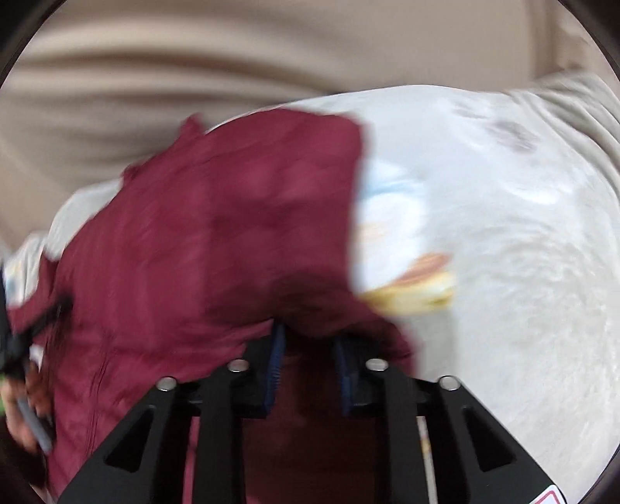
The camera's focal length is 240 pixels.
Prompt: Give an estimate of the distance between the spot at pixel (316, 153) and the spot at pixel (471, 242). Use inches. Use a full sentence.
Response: The segment joining the spot at pixel (316, 153) and the spot at pixel (471, 242) has a length of 4.7 in.

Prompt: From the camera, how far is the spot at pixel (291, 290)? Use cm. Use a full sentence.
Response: The camera is separated from the spot at pixel (291, 290) by 11.4 cm.

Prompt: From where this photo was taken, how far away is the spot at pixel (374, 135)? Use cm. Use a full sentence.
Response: The distance between the lens and the spot at pixel (374, 135) is 20.7 cm.

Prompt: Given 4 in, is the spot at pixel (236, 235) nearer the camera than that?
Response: No.

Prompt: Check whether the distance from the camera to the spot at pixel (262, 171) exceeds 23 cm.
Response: No.

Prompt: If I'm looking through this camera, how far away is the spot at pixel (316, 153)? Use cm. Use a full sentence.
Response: The distance from the camera to the spot at pixel (316, 153) is 14.7 cm.

